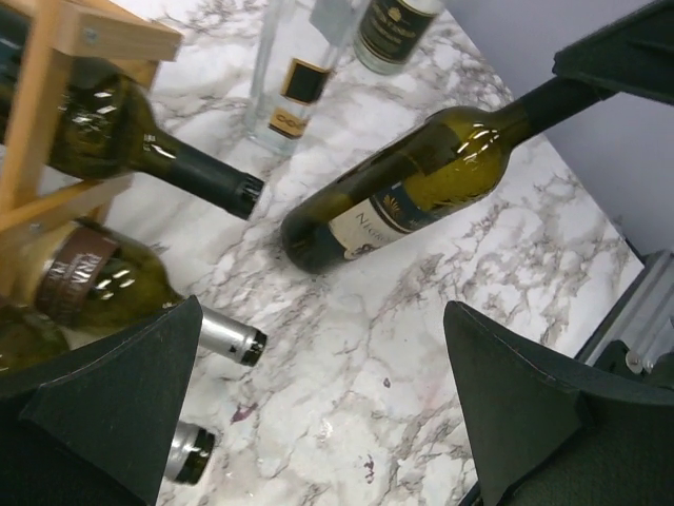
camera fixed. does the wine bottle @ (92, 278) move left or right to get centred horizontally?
right
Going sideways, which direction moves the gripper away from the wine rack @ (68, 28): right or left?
right
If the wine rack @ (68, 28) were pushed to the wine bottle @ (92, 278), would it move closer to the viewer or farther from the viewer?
farther
